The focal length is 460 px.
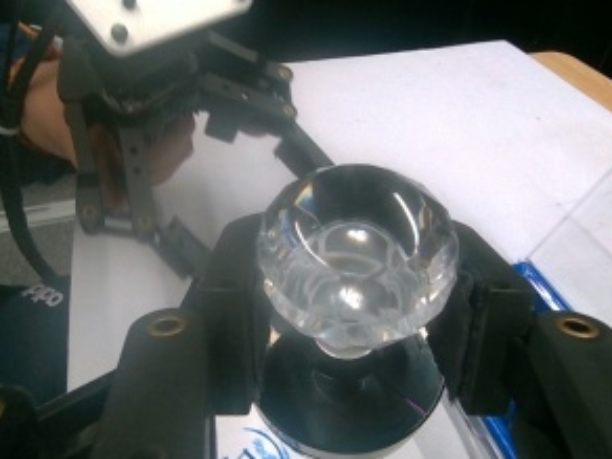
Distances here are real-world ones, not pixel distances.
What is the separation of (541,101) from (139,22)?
42.5cm

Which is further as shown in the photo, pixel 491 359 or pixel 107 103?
pixel 107 103

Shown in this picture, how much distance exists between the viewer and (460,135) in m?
0.405

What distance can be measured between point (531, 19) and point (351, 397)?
155.6 cm

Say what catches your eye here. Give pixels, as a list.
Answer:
- stamp (357, 260)

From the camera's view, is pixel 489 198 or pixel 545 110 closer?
pixel 489 198

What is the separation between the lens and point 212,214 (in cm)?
31.8

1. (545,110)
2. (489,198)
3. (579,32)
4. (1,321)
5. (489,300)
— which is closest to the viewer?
(489,300)

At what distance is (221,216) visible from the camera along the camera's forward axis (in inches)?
12.50

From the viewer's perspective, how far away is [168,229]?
7.83 inches

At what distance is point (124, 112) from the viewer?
20.1 cm

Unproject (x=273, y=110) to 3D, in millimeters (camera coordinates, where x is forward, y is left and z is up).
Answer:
(233, 16, 61)

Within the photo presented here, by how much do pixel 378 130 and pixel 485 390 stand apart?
1.139 feet

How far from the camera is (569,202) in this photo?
34.7 cm

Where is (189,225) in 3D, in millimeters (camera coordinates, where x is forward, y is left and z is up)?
(310, 79, 3)

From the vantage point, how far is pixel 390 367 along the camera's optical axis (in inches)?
3.55

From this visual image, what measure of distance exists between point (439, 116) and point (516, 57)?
18.8 centimetres

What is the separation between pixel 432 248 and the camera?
7.9 cm
